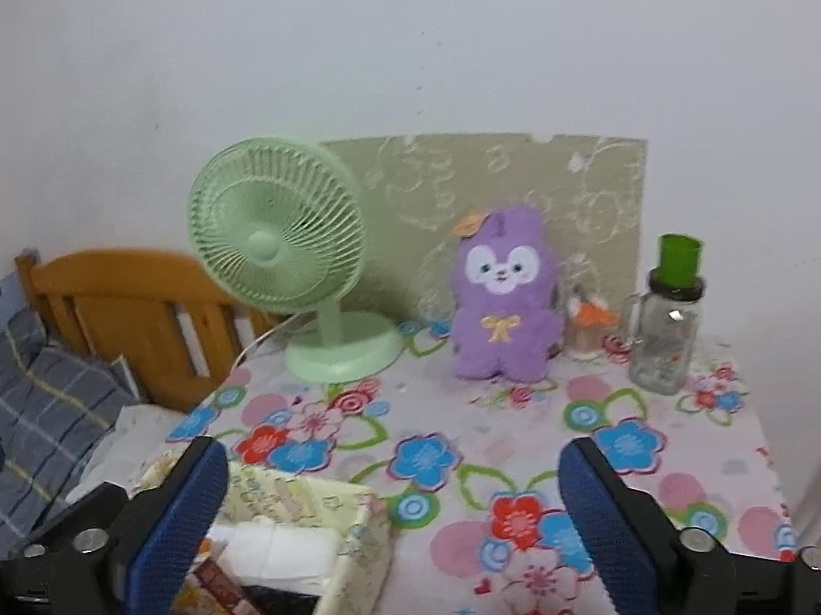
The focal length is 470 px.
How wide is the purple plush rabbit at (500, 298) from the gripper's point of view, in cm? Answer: Maybe 13.3 centimeters.
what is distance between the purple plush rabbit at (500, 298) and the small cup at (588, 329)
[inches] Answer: ~5.0 inches
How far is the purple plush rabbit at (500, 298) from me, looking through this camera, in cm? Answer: Close to 55.2 centimeters.
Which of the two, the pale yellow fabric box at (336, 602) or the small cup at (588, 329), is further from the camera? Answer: The small cup lies farther out.
